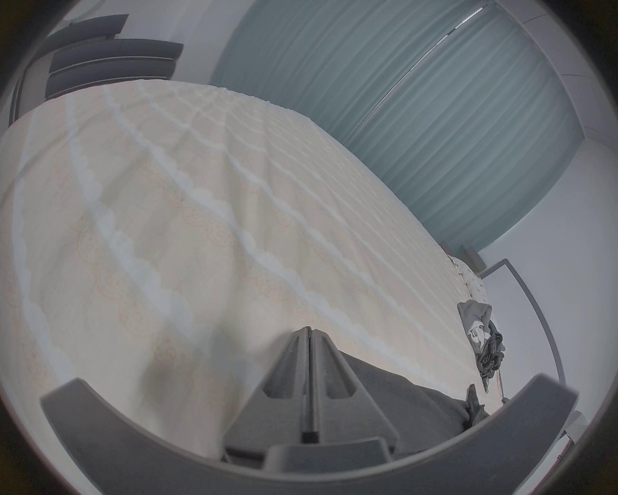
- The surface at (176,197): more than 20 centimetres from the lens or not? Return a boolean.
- False
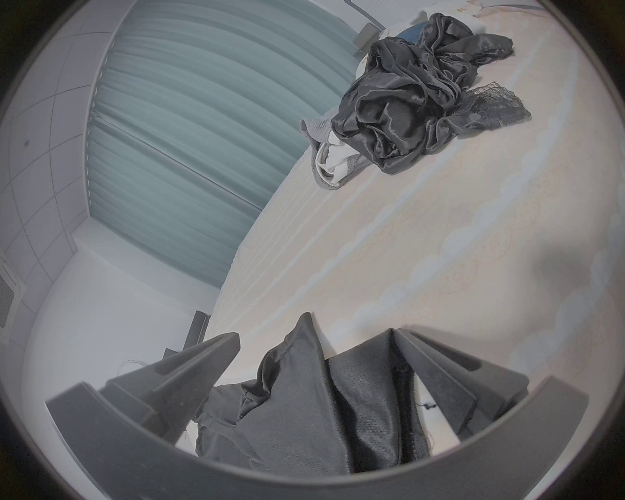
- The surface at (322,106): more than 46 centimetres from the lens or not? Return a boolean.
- True
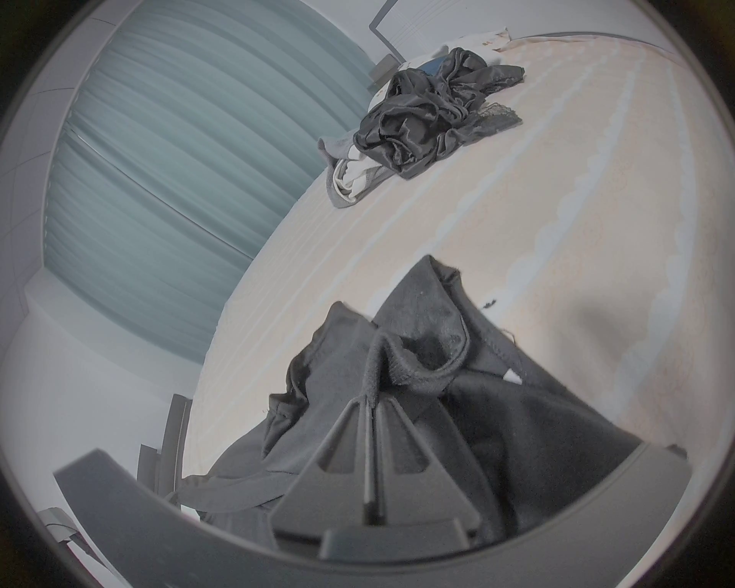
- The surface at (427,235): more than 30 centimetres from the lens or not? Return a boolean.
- False
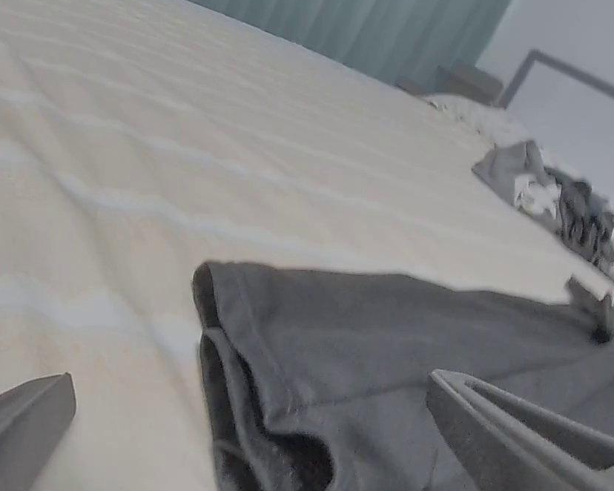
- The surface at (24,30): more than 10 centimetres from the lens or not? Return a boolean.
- True
